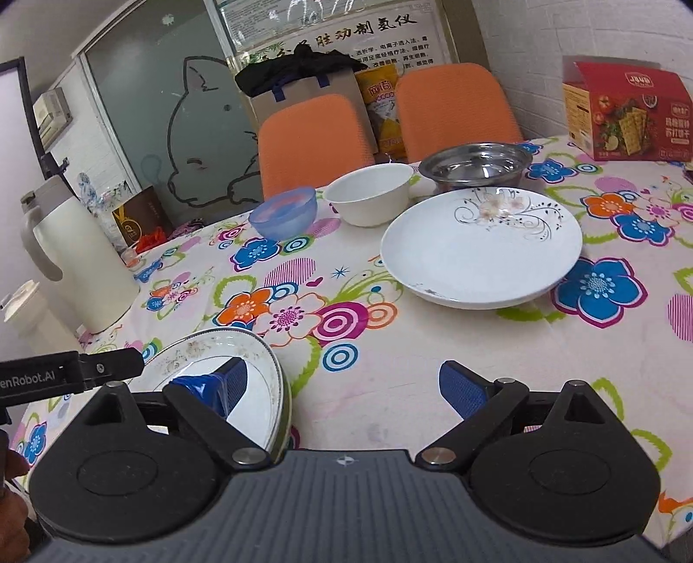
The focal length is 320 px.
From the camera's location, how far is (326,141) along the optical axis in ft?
2.931

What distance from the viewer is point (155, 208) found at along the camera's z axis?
4.978 feet

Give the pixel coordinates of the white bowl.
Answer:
(370, 195)

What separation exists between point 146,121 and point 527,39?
1.761 metres

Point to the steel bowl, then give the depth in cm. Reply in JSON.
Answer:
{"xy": [474, 166], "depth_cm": 38.6}

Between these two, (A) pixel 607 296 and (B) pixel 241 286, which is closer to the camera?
(A) pixel 607 296

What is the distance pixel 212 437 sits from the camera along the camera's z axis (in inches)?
2.38

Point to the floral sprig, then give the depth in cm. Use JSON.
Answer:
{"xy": [495, 208], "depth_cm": 30.9}

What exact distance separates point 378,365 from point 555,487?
0.603 feet

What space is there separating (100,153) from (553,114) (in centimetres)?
223.4

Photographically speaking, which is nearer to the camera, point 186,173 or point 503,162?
point 503,162

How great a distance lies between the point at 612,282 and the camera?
197 mm

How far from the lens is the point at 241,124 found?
1363mm

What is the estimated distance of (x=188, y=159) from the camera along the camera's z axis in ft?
4.795

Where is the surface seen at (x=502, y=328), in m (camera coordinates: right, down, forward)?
(0.110, 0.032, 0.209)

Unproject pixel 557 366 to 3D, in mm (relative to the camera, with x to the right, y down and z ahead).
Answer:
(134, 53, 169)

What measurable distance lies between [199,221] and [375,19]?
129.7 centimetres

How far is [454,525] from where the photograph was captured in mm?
37

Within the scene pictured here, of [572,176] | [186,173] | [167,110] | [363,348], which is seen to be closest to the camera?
[363,348]

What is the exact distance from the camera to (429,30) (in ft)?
3.349

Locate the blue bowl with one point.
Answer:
[284,212]
